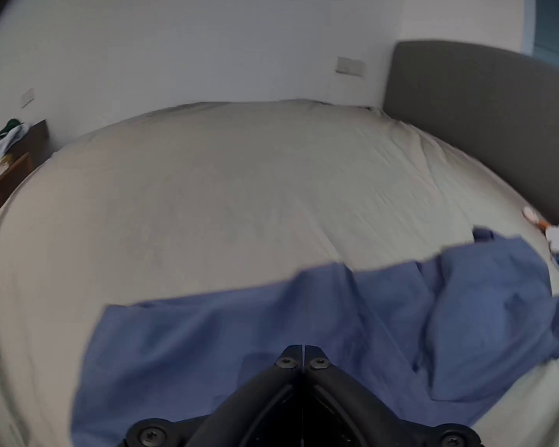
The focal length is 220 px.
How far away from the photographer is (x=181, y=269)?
19.8 cm

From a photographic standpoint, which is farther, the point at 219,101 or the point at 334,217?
the point at 219,101

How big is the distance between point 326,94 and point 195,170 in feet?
3.675

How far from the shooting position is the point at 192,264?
0.203m

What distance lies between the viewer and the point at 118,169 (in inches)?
16.30

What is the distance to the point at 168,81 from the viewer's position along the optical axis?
0.983 metres

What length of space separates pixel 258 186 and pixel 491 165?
2.659 ft

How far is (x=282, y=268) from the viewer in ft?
0.658

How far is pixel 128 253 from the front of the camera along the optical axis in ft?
0.701

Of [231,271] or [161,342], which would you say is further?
[231,271]

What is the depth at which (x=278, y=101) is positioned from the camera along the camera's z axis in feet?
3.761

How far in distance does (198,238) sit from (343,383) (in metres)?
0.209

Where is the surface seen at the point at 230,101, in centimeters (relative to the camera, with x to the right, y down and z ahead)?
(-29.0, -69.5, 112.4)

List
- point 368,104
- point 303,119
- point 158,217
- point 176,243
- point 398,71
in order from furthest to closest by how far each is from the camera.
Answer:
point 368,104 > point 398,71 > point 303,119 > point 158,217 > point 176,243

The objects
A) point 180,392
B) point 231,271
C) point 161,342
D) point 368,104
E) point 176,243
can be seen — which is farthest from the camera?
point 368,104

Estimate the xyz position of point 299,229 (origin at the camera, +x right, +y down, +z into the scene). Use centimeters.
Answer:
(2.2, 0.6, 24.7)

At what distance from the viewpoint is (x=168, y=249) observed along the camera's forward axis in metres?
0.220

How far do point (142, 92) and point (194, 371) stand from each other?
141.9cm

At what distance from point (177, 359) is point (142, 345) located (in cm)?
3.1

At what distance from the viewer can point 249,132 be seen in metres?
0.561

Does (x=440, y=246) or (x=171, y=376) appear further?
(x=440, y=246)

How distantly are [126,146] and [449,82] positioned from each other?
1.225m

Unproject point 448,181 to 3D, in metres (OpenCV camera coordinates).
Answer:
(0.377, -0.108, 0.396)
